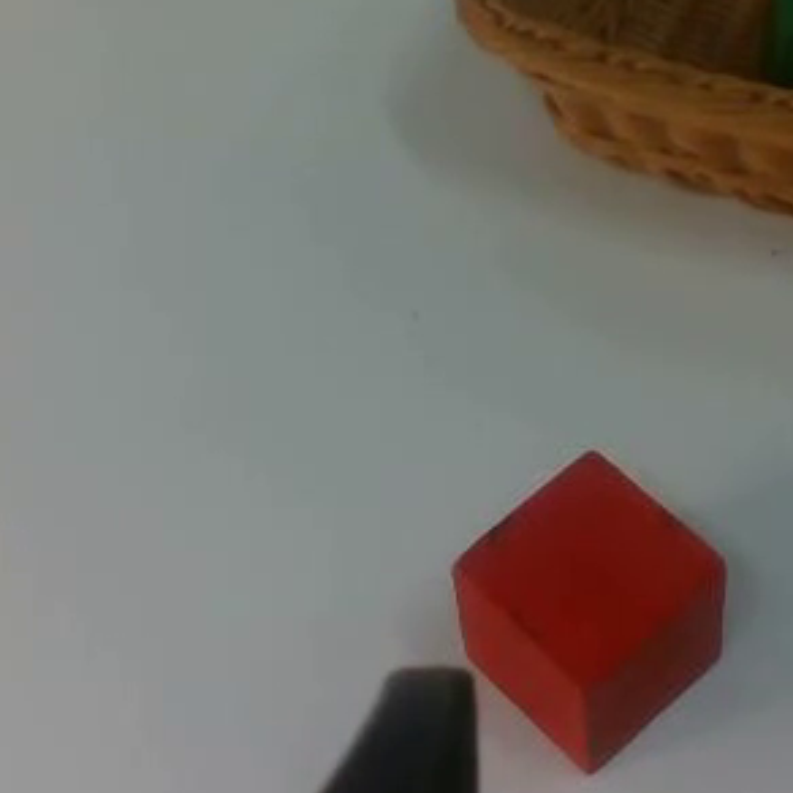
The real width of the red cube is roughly 62 mm.
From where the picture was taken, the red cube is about 400 mm away.
